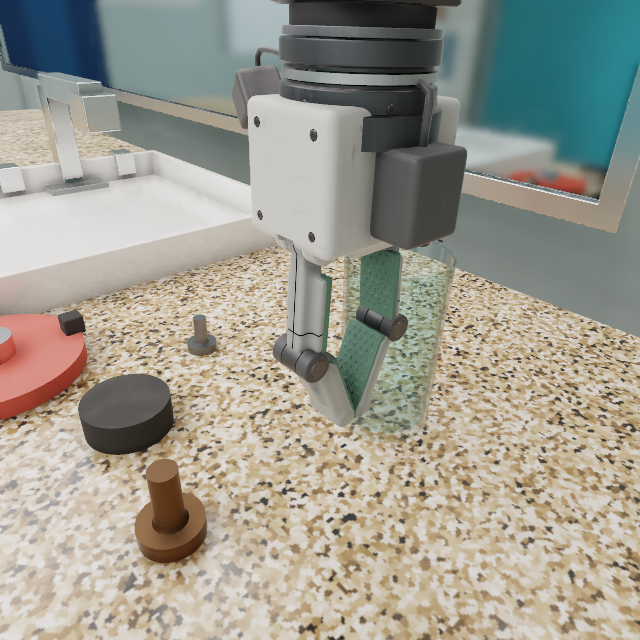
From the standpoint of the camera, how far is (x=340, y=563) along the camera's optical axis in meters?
0.30

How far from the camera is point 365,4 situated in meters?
0.17

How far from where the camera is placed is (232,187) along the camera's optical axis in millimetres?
843

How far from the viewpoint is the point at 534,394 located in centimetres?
44.9

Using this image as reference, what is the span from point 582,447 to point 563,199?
26.4cm

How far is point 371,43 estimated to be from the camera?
17.3 cm

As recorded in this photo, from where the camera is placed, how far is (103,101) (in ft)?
2.44

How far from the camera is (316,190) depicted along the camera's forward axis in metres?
0.19

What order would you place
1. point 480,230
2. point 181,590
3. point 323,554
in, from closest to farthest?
point 181,590, point 323,554, point 480,230

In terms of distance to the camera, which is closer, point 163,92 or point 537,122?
point 537,122

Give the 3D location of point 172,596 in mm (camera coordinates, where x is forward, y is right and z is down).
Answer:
(283, -81, 152)

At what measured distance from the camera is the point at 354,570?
299 millimetres

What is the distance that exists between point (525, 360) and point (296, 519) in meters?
0.28

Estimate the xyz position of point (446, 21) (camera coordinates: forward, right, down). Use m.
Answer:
(0.569, 0.140, -0.330)

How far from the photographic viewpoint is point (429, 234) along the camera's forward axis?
20.1 centimetres

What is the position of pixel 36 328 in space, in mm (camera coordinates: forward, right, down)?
(489, -269, 8)

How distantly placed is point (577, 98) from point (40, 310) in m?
0.58

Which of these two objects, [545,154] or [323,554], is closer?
[323,554]

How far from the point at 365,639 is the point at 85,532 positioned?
0.18m

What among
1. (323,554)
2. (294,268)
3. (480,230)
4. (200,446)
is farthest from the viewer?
(480,230)

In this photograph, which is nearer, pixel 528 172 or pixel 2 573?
pixel 2 573

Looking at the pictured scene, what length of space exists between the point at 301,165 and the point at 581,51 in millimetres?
428

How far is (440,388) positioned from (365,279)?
8.41 inches
